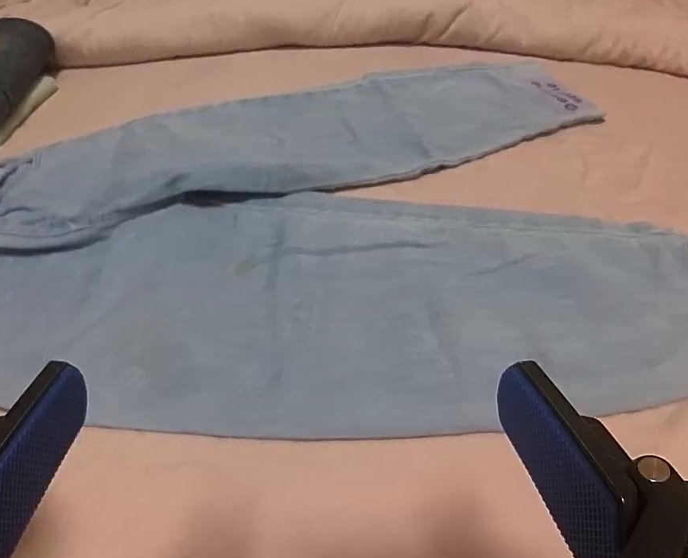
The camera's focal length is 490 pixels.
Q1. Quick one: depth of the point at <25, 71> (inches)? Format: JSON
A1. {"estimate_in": 19.7}

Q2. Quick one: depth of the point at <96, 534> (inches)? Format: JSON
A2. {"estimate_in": 8.3}

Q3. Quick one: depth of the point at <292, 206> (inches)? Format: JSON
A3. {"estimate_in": 14.8}

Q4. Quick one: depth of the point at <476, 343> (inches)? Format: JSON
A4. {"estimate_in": 11.5}

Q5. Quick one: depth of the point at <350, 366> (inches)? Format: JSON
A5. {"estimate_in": 11.2}

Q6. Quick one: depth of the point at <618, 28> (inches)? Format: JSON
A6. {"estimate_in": 20.9}

